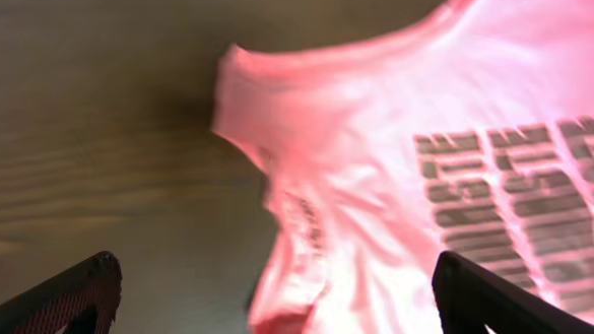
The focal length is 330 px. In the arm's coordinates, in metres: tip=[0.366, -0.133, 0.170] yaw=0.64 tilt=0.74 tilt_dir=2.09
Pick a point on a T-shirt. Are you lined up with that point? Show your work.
T-shirt: at (414, 131)
Going straight down, the gripper lands at: (246, 253)
Error right in the picture ≈ 0.153 m
Error up in the picture ≈ 0.109 m
Picture right, in the arm's axes = (cos(yaw), sin(yaw)) = (cos(0.64), sin(0.64)) = (0.802, 0.597)
Picture up, in the arm's axes = (-sin(yaw), cos(yaw)) = (-0.597, 0.802)
Move = error right × picture right + error up × picture up = 0.153 × (0.802, 0.597) + 0.109 × (-0.597, 0.802) = (0.058, 0.179) m
New position = tip + move = (0.366, -0.133) + (0.058, 0.179) = (0.424, 0.046) m
Length of the move = √(0.058² + 0.179²) = 0.188 m
Lined up (within 0.02 m)? 0.188 ≥ 0.02, so no
